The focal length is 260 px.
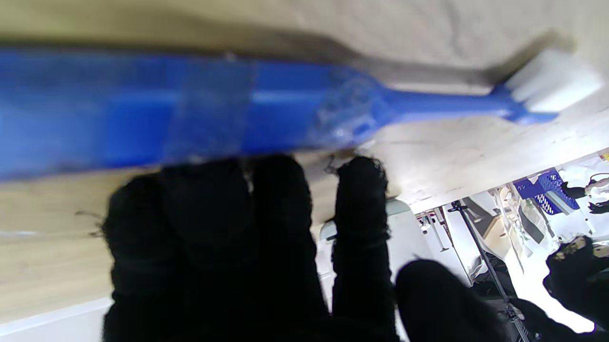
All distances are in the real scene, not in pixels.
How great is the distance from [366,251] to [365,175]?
36 millimetres

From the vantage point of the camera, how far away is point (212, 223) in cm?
7.0

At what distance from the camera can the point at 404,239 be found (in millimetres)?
231

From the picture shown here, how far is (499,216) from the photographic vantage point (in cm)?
128.0

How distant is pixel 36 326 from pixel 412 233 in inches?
18.55

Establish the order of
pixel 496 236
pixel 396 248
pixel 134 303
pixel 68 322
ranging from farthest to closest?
pixel 496 236 > pixel 68 322 > pixel 396 248 > pixel 134 303

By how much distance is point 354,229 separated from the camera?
11.3 cm

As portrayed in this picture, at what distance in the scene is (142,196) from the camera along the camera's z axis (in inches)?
3.04

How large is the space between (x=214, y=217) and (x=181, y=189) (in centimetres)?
1.1

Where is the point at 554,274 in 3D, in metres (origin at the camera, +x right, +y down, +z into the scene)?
(0.227, 0.087, 0.224)

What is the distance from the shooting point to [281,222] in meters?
0.088

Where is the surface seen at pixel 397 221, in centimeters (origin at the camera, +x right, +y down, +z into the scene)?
(9.3, 4.2, 23.7)

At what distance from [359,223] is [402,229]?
0.144 m

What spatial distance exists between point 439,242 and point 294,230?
3219 mm

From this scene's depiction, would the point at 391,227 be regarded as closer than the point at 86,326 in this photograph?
Yes

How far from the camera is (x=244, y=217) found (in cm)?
7.5

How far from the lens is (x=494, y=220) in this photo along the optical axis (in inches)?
49.22

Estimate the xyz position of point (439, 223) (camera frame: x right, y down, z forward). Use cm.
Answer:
(154.6, 52.1, 278.6)

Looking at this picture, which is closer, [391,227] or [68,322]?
[391,227]

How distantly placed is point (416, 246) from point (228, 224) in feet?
0.691

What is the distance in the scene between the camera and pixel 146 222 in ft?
0.254

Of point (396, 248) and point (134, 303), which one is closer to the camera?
point (134, 303)

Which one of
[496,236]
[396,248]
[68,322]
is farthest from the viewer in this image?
[496,236]
